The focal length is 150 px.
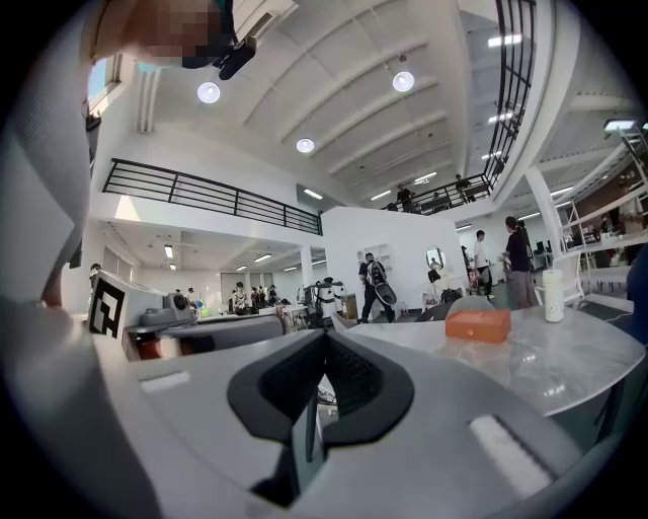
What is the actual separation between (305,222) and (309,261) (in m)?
1.383

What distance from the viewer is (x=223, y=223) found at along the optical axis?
2.947 meters

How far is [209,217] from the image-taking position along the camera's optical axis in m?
2.715

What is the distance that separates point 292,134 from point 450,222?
18.512 feet

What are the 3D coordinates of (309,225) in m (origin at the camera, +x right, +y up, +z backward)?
(-0.684, 1.066, -5.518)

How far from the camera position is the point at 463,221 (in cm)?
407.3

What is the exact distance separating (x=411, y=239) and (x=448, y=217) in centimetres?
200.3

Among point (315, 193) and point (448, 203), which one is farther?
point (315, 193)

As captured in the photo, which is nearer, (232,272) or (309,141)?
(309,141)

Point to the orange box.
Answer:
[478, 325]

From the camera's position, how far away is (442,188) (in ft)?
13.974

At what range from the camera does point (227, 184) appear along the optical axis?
3.197 meters

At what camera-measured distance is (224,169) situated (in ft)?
10.755

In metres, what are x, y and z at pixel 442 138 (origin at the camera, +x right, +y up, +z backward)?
(4.777, 4.830, -4.515)

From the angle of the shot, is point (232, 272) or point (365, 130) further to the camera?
point (232, 272)

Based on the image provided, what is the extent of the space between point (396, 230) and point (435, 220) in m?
1.027

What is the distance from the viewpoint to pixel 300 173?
545.7cm

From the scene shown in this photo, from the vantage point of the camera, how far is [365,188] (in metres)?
7.925
